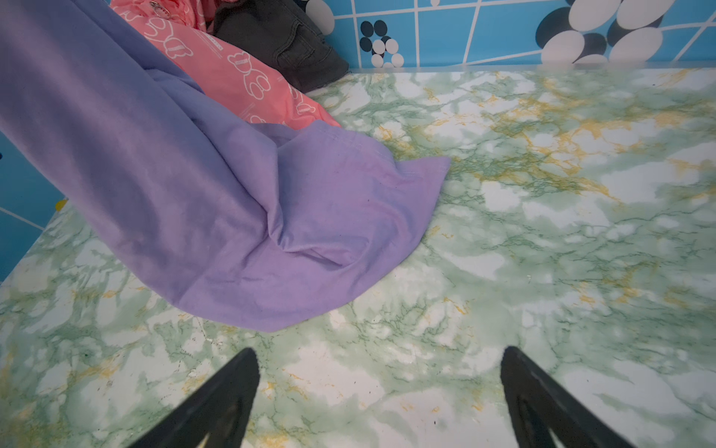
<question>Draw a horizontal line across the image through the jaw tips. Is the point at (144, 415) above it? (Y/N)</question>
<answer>N</answer>
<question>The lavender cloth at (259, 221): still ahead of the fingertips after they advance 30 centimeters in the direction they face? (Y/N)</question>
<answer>N</answer>
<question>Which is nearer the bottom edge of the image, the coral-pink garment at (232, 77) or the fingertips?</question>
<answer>the fingertips</answer>
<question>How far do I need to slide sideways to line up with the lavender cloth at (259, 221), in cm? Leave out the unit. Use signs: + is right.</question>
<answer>-14.1</answer>
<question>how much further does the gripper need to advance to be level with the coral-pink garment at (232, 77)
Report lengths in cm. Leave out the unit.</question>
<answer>37.1</answer>
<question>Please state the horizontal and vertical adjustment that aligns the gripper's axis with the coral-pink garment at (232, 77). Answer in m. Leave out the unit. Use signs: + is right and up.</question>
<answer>(-0.213, 0.095)</answer>
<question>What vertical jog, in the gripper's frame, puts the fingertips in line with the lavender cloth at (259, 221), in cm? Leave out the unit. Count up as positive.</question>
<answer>-5.8</answer>
